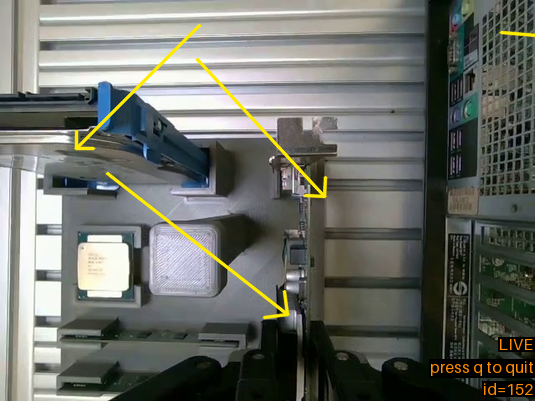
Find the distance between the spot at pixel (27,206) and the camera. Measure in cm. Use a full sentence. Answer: The z-distance from the camera to the spot at pixel (27,206) is 28.4 cm.
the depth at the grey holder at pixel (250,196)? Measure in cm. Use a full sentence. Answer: From the look of it, the grey holder at pixel (250,196) is 26.6 cm from the camera.
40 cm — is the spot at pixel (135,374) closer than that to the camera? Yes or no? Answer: yes
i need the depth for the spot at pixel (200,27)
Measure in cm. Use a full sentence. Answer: Looking through the camera, the spot at pixel (200,27) is about 27.7 cm away.
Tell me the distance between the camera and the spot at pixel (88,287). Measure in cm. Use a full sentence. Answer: The distance from the camera to the spot at pixel (88,287) is 25.6 cm.
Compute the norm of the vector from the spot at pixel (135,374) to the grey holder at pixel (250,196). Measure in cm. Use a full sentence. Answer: A straight line from the spot at pixel (135,374) to the grey holder at pixel (250,196) would be 17.3 cm long.
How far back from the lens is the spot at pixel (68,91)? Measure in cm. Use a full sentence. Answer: The distance from the camera to the spot at pixel (68,91) comes out to 28.8 cm.
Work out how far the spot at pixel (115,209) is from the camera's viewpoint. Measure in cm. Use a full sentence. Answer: Looking through the camera, the spot at pixel (115,209) is about 27.1 cm away.
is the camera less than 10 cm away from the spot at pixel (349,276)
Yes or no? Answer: no
